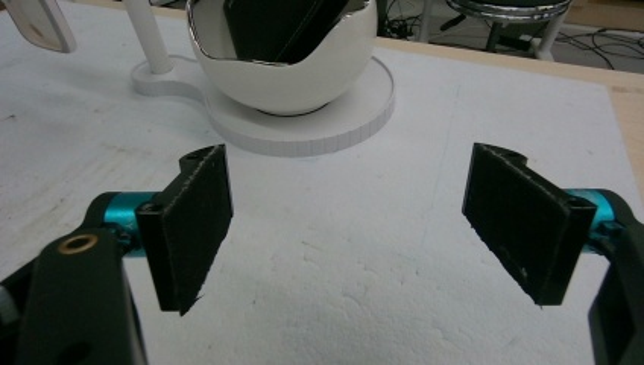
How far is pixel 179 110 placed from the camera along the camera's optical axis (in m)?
0.29

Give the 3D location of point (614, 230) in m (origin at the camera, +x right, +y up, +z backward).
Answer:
(0.067, -0.011, -0.075)

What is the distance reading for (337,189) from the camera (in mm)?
222

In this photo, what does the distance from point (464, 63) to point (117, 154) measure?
1.098ft

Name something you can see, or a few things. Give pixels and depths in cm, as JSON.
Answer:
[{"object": "bowl", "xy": [281, 84], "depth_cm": 21.0}]

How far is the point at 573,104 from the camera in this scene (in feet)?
0.94

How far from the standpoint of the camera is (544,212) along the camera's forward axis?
0.08 metres

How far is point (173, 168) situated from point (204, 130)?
0.05 m

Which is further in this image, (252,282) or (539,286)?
(252,282)

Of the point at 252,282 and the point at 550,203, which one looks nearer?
the point at 550,203

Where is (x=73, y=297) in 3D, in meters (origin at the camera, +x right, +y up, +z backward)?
(-0.041, -0.019, -0.054)

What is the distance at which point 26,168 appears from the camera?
0.25m

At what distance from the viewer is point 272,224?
0.20m

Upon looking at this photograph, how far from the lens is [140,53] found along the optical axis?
38.0cm

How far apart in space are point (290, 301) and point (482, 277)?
0.10 m

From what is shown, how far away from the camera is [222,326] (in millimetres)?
161

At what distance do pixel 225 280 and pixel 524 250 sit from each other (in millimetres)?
144

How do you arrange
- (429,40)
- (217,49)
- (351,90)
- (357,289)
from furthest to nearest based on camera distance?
(429,40), (351,90), (217,49), (357,289)
